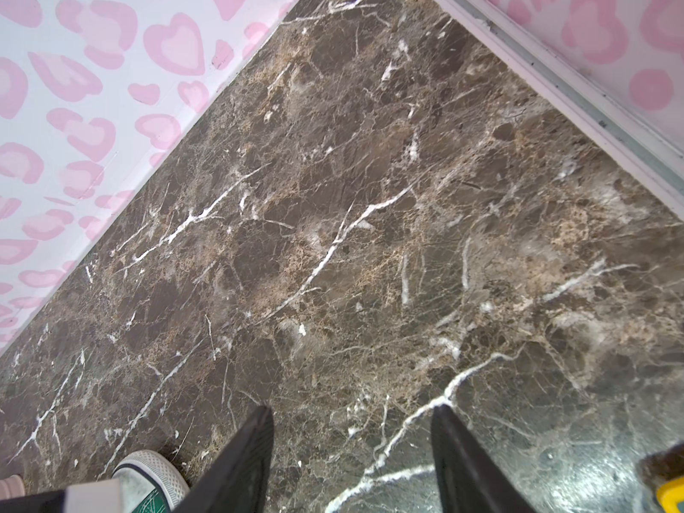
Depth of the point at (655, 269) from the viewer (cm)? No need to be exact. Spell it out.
Nineteen centimetres.
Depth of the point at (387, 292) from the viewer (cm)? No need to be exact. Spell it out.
Twenty-seven centimetres.
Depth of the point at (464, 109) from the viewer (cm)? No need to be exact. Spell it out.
Twenty-six centimetres.
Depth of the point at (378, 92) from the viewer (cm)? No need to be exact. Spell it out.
Thirty centimetres.
